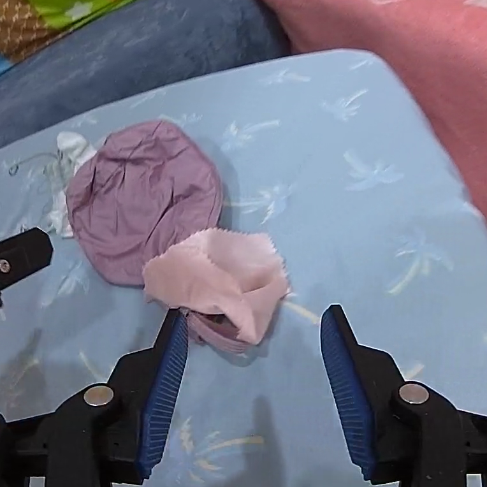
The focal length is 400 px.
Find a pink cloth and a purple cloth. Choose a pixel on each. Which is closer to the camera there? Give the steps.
Pink cloth: pixel (231, 275), depth ≈ 22.8 cm
Purple cloth: pixel (150, 189), depth ≈ 29.4 cm
Comparison: 22.8 < 29.4
Closer to the camera: pink cloth
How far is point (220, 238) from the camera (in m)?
0.242
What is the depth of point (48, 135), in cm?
47.1
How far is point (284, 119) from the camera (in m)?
0.351
